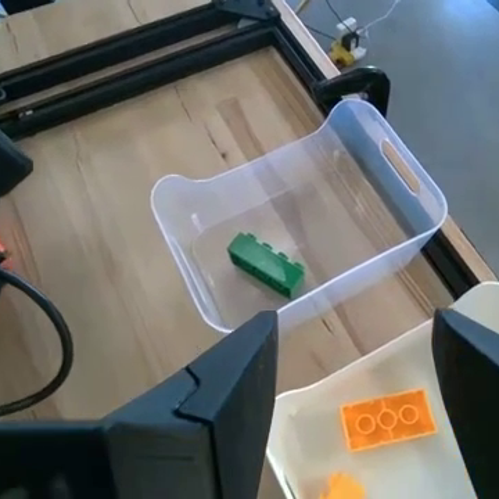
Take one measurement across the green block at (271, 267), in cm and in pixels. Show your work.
Real size: about 6.7 cm
Opposite edges: (232, 242), (301, 286)
Size in pixels = sqrt((301 - 232)^2 + (286 - 242)^2) = 82 px
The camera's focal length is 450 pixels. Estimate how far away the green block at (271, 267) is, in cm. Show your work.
Distance from the camera = focal length * real size / size in pixels = 450 * 6.7 / 82 = 36.8 cm
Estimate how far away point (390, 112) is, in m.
1.570
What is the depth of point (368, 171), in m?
0.430
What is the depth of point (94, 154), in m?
0.446
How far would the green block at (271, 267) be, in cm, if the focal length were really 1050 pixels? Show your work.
Distance from the camera = focal length * real size / size in pixels = 1050 * 6.7 / 82 = 85.8 cm
